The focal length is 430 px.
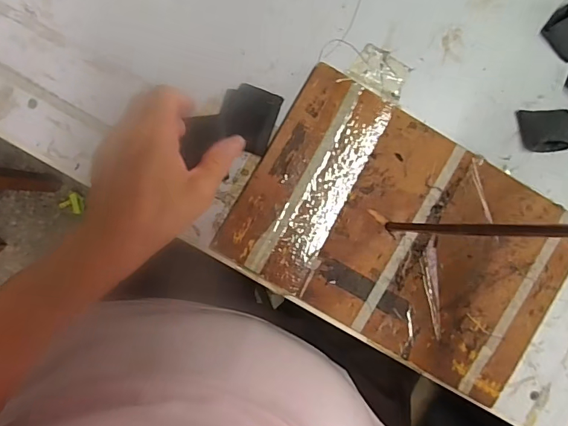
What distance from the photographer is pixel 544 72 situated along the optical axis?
1.241 ft

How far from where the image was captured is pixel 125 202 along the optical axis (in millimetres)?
264

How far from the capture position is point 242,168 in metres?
0.363

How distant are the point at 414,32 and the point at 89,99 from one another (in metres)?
0.282

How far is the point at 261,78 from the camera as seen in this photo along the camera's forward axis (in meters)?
0.363

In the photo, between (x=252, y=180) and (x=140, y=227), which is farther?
(x=252, y=180)

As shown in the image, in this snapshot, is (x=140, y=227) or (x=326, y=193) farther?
(x=326, y=193)

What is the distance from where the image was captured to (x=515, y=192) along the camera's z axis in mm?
369

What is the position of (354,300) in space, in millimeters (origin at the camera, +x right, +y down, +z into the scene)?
(58, 72, 359)

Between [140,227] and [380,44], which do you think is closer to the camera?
[140,227]

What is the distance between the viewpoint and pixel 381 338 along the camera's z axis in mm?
362

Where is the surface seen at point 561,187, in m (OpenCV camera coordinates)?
(0.243, -0.023, 0.381)

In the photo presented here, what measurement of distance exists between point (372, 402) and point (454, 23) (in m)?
0.355

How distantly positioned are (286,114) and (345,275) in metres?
0.143

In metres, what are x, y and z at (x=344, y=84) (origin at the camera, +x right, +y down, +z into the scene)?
(0.050, -0.107, 0.356)

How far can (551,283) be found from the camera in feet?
1.211

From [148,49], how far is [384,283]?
278 millimetres

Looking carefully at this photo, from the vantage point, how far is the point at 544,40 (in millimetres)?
377

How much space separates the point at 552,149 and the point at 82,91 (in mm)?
403

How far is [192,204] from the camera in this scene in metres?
0.281

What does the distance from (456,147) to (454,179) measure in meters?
0.027
